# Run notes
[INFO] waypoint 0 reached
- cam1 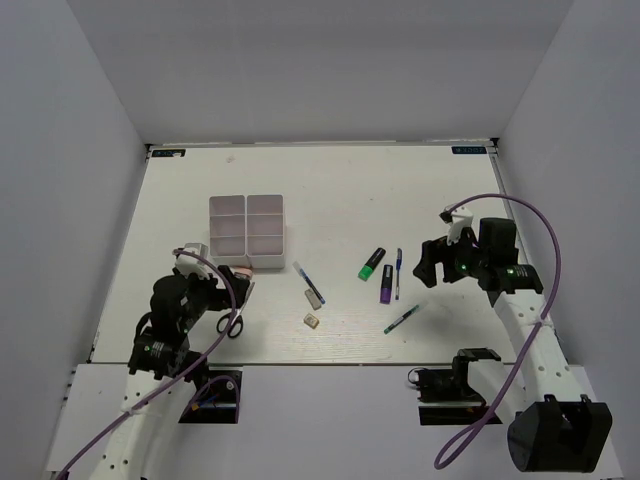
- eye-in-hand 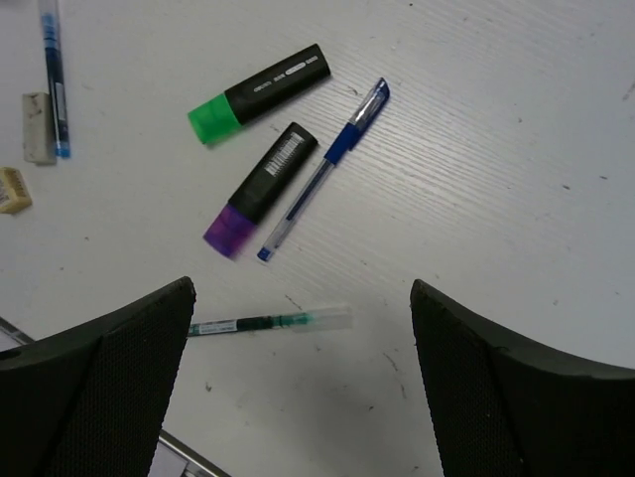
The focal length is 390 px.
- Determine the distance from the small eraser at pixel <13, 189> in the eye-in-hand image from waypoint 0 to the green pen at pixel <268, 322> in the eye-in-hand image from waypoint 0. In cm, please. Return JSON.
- {"answer_cm": 23.6}
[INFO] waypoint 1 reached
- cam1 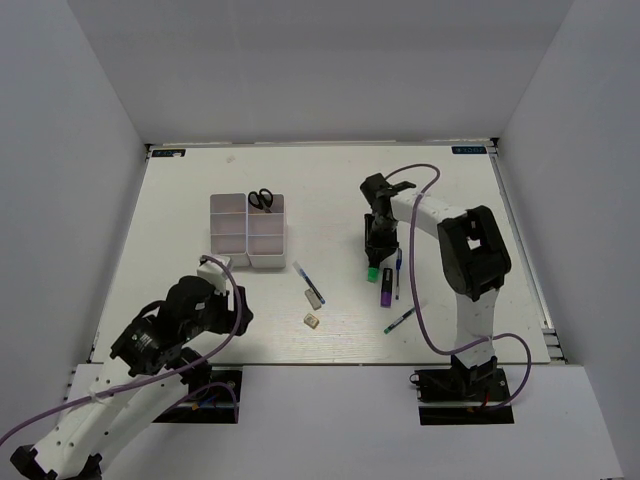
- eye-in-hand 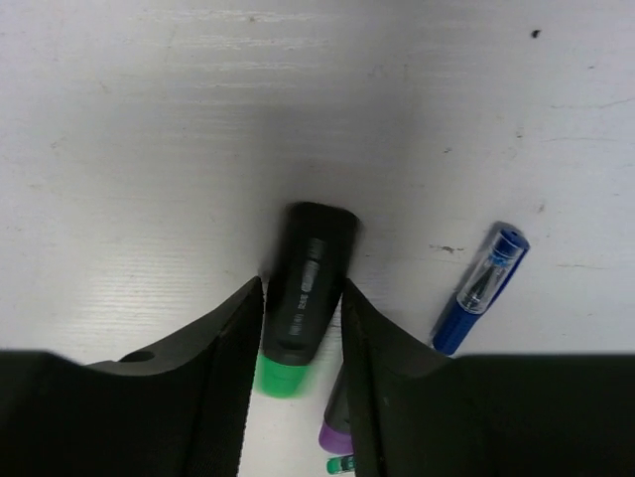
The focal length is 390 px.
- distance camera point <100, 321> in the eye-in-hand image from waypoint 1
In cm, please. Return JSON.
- {"answer_cm": 17.8}
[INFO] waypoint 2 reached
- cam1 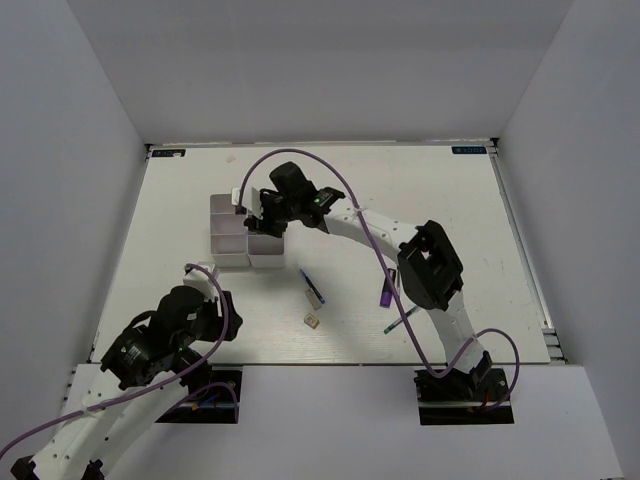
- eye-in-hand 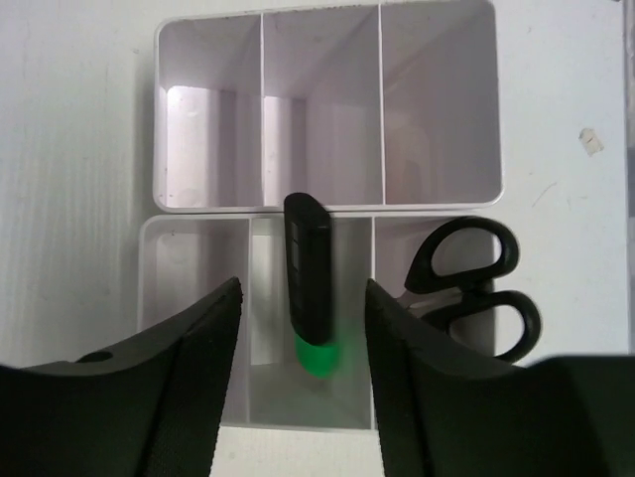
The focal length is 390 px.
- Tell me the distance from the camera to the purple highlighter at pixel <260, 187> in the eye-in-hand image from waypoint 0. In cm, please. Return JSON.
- {"answer_cm": 26.8}
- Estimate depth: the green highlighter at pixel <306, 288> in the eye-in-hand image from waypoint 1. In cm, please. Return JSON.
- {"answer_cm": 13.2}
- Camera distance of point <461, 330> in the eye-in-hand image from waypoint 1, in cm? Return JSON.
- {"answer_cm": 15.2}
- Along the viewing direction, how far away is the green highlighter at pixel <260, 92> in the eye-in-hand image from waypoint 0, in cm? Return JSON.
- {"answer_cm": 26.6}
